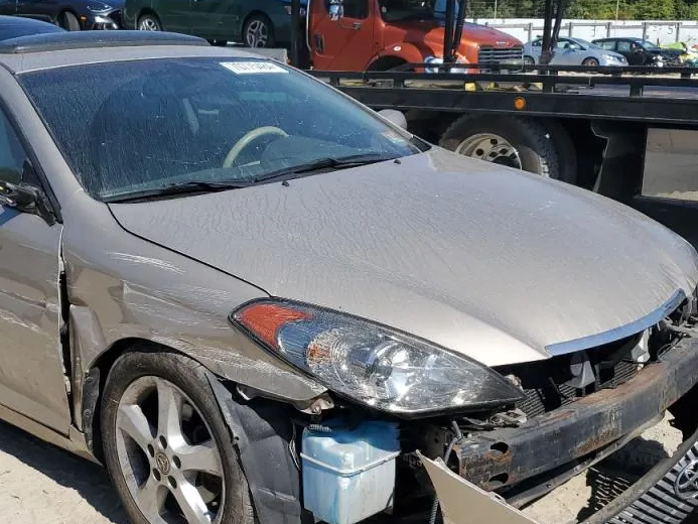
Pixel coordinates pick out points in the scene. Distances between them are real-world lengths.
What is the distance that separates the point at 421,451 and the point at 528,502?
321mm

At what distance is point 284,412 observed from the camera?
3056 mm

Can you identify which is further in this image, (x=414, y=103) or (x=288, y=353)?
(x=414, y=103)

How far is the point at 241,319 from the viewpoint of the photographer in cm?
302

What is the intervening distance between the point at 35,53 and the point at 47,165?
0.79 meters

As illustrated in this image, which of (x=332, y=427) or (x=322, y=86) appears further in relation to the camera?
(x=322, y=86)

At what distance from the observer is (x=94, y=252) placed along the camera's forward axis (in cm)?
344

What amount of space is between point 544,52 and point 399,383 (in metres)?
10.2

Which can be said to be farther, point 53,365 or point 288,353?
point 53,365

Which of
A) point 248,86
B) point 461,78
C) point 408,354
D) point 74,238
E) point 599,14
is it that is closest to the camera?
point 408,354

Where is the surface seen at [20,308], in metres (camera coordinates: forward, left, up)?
(3.71, 1.17, -0.16)

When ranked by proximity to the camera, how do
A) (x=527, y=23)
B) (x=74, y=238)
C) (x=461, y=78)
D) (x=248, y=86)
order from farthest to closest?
(x=527, y=23) → (x=461, y=78) → (x=248, y=86) → (x=74, y=238)

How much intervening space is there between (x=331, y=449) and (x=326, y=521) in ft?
0.73

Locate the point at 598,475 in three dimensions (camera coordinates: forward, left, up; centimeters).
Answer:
(404, -93, -80)

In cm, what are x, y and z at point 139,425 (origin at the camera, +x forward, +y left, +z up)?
(338, 68, -53)

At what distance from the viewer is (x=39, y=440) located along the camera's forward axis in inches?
177

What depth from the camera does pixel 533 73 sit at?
8.99 meters

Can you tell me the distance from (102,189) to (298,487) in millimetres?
1284

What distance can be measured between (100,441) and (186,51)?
1.76m

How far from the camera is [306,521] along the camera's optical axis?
306cm

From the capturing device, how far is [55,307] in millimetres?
3572

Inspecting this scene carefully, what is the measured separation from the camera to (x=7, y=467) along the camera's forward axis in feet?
13.9

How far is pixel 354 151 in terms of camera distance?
4276mm
